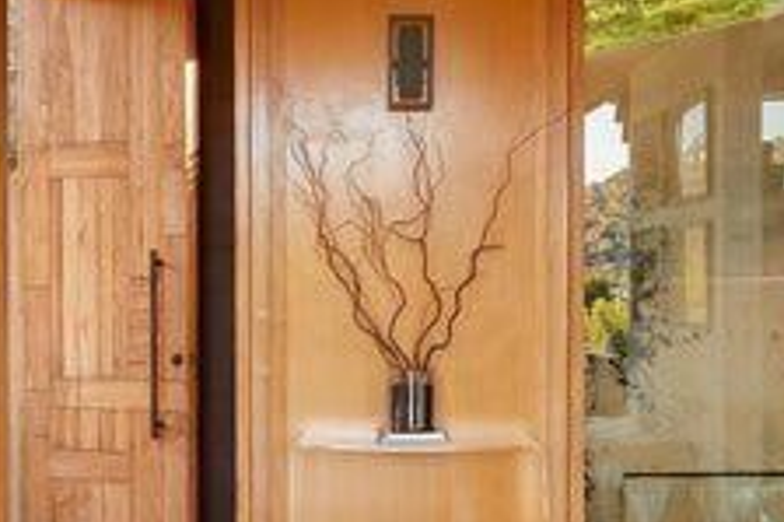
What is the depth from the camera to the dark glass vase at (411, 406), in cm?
383.0
